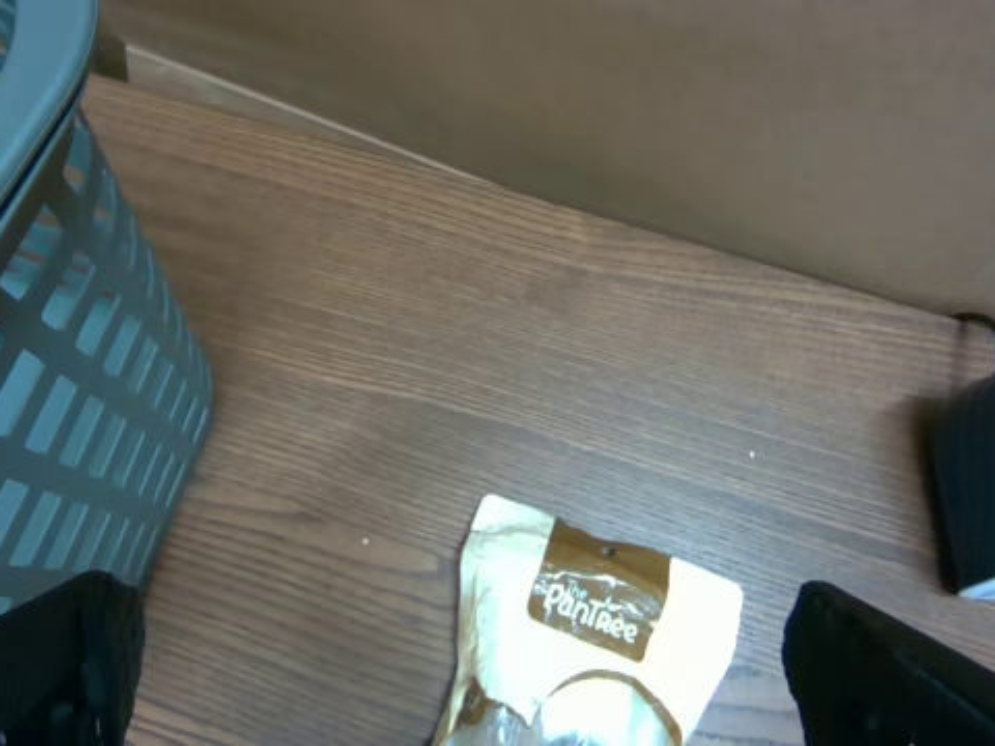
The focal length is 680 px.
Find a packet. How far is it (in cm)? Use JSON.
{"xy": [600, 622], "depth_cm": 36.1}
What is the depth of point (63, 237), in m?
0.200
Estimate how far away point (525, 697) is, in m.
0.341
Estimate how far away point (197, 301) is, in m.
0.444
